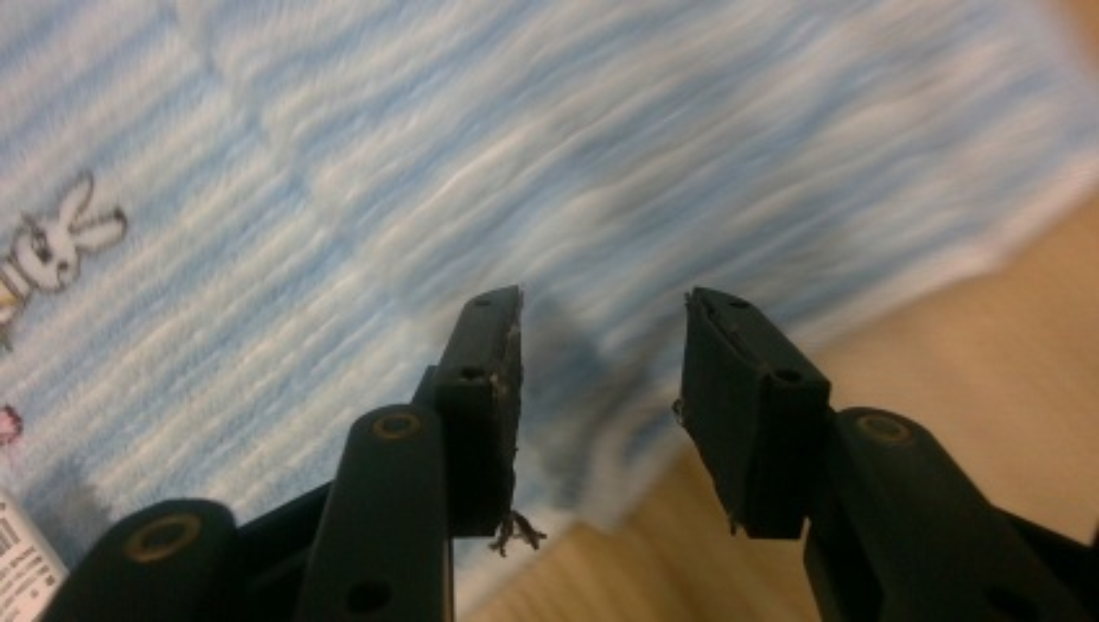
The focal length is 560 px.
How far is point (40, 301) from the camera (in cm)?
13.4
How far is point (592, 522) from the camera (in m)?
0.128
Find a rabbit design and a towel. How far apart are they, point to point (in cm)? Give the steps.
Rabbit design: pixel (58, 239), depth ≈ 13.5 cm
Towel: pixel (519, 156), depth ≈ 13.4 cm
Offset in the image plane ≈ 11.3 cm
Depth offset = 13.5 - 13.4 = 0.1 cm
Total distance = sqrt(offset in the image plane^2 + depth offset^2) = sqrt(11.3^2 + 0.1^2) = 11.3 cm
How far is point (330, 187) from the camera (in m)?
0.134
